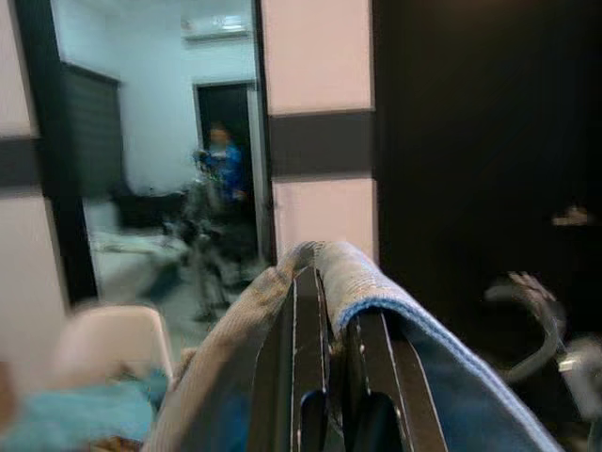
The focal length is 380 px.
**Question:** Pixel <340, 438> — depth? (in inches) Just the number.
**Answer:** 2.9

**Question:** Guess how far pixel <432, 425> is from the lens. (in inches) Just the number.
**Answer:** 2.4

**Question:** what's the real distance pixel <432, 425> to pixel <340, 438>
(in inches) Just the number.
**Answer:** 0.8

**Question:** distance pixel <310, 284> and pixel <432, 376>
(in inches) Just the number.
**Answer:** 1.3

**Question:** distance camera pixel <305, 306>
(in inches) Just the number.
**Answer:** 3.2

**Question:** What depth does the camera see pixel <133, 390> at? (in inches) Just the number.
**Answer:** 34.4

